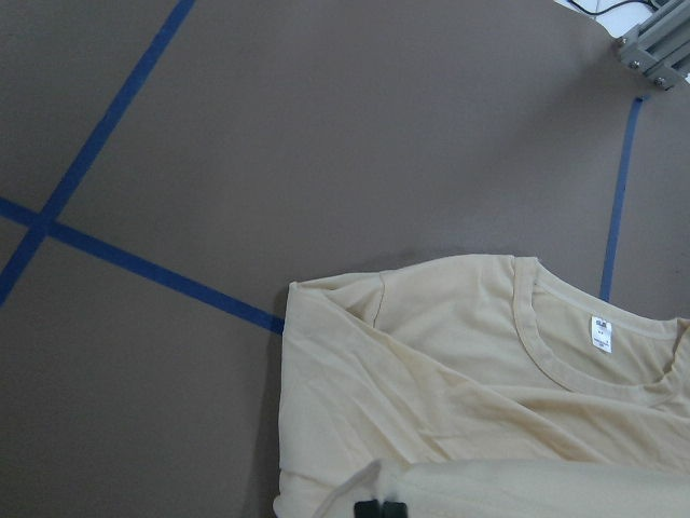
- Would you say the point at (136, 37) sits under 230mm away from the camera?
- no
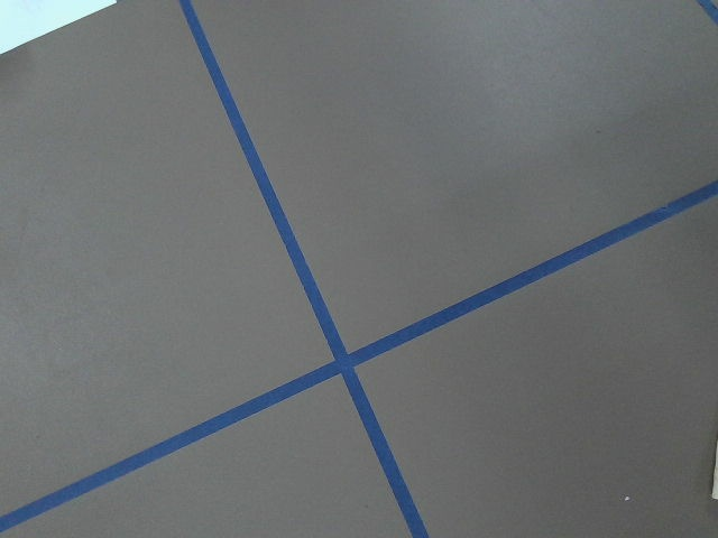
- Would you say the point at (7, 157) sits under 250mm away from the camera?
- no
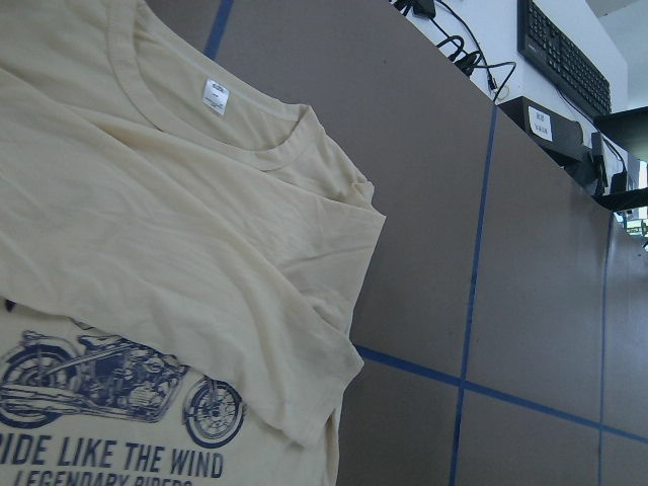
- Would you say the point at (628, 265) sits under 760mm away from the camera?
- no
